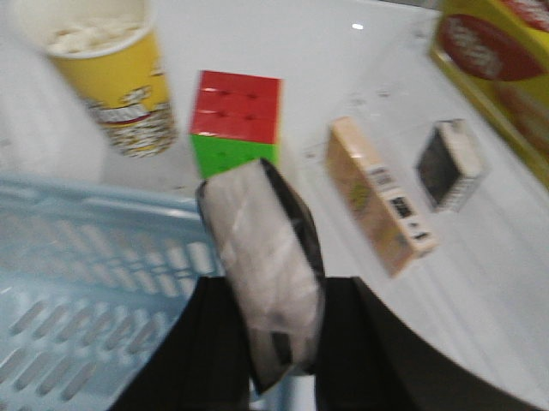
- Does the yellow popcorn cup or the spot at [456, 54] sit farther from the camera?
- I'd go with the spot at [456, 54].
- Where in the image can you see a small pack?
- [450, 163]
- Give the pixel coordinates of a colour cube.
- [236, 121]
